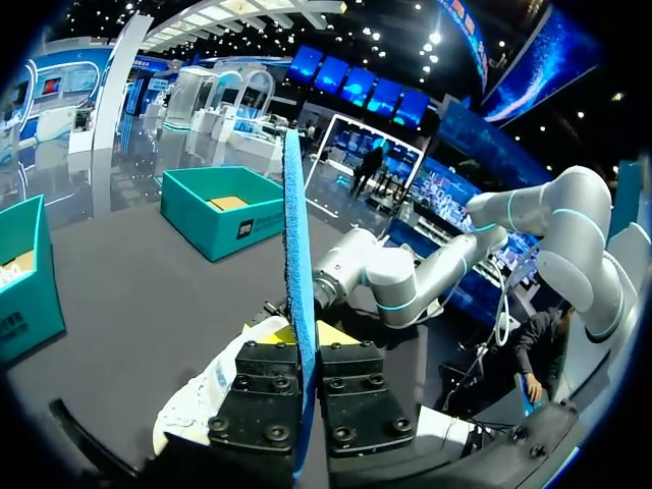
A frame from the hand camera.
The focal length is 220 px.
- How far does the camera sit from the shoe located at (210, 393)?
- 17.0 centimetres
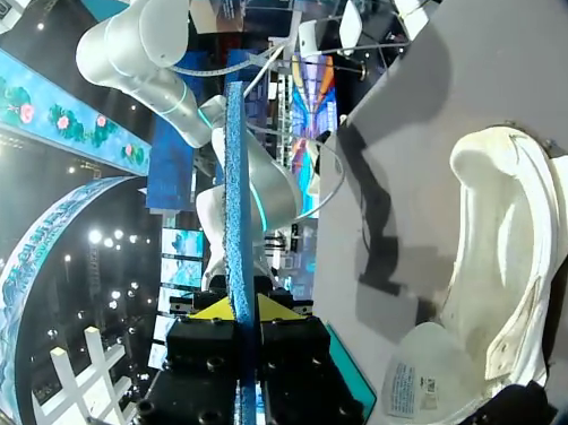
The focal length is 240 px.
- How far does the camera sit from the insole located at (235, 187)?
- 9.2 centimetres
